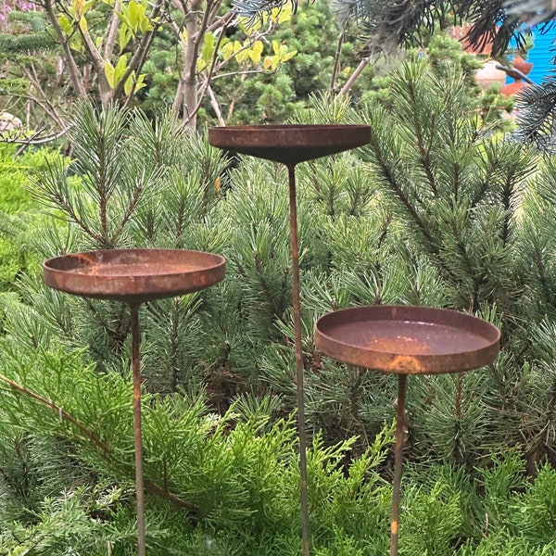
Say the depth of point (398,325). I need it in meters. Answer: 0.914 m from the camera.
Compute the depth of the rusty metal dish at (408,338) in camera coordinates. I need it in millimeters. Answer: I'd estimate 898 mm.
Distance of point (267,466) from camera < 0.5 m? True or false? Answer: False
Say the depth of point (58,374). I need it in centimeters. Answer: It's about 96.8 cm away.
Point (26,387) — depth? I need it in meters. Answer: The camera is 0.982 m from point (26,387).
